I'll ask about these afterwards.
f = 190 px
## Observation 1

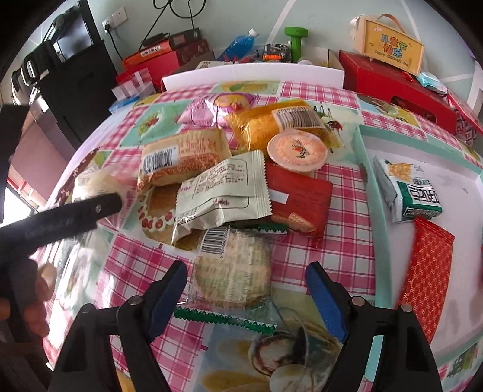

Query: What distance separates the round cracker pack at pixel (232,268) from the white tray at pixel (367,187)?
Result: roughly 0.134 m
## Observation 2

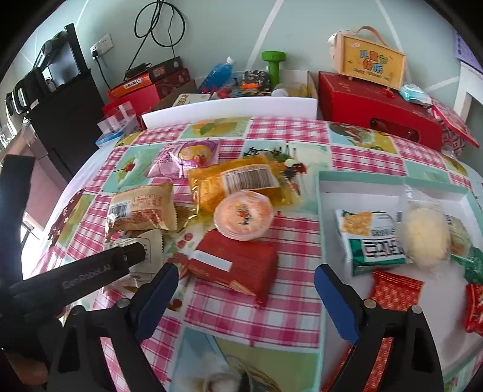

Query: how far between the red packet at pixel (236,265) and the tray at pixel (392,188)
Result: roughly 0.199 m
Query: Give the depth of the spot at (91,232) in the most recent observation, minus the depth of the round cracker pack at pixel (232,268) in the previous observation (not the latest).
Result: 0.097 m
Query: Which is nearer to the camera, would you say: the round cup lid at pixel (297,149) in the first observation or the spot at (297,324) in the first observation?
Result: the spot at (297,324) in the first observation
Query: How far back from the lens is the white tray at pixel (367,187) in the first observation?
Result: roughly 0.140 m
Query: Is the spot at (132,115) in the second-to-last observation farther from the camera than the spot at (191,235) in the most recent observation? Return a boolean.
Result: true
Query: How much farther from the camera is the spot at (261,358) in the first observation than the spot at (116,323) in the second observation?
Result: 0.045 m
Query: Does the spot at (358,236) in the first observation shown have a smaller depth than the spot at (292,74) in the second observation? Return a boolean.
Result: true
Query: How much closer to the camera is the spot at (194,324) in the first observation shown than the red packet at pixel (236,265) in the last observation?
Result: 0.025 m
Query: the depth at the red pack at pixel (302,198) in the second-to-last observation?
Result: roughly 0.126 m
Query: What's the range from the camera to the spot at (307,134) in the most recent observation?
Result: roughly 0.252 m
